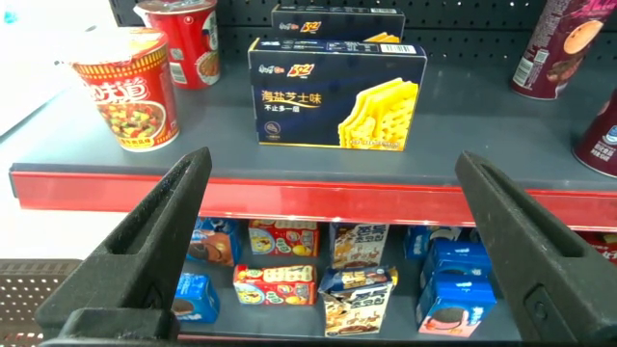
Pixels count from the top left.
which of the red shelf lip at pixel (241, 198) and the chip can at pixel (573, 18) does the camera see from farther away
Looks like the chip can.

